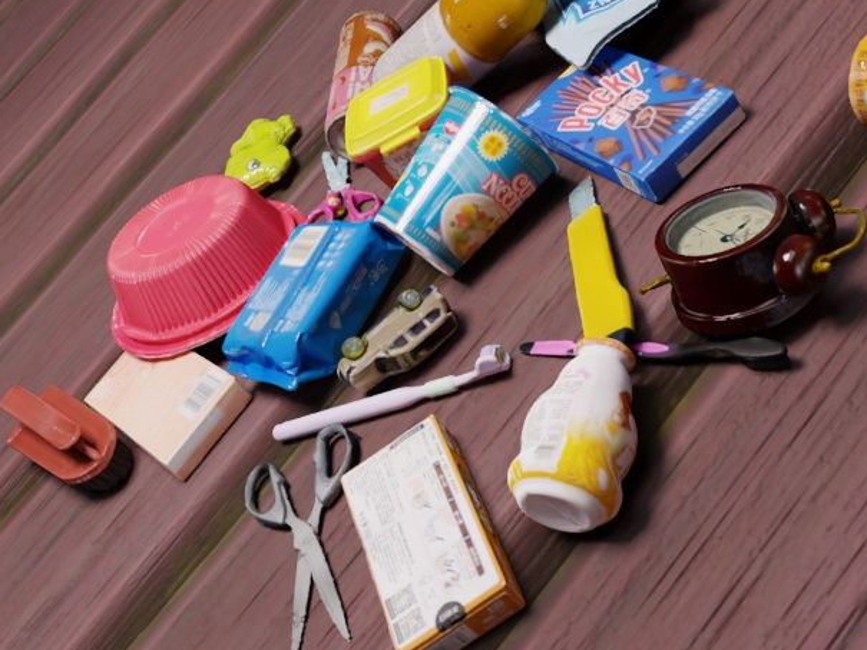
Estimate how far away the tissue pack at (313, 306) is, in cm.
98.3
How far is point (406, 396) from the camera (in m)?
0.882
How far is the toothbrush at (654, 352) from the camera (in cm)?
78.2
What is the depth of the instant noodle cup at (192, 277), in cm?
109.8
